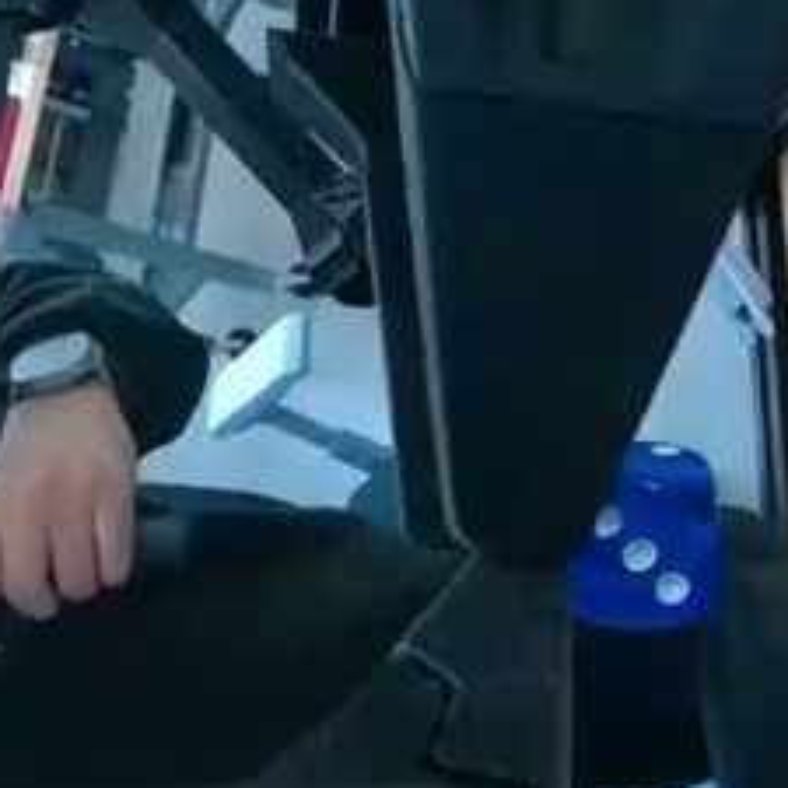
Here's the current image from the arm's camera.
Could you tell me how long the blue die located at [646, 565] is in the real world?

Somewhere around 1.6 cm.

